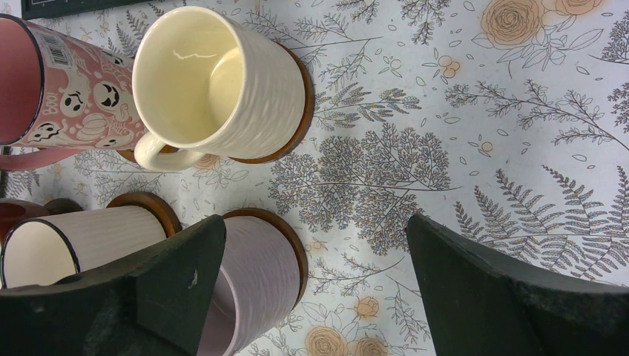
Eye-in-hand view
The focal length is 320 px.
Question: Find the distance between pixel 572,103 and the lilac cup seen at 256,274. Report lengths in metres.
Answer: 0.248 m

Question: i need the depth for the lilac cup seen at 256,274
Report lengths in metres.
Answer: 0.221 m

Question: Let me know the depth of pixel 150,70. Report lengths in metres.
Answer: 0.221 m

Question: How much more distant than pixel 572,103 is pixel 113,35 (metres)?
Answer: 0.124 m

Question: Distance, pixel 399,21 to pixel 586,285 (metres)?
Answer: 0.238 m

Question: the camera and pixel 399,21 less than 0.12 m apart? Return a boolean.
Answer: false

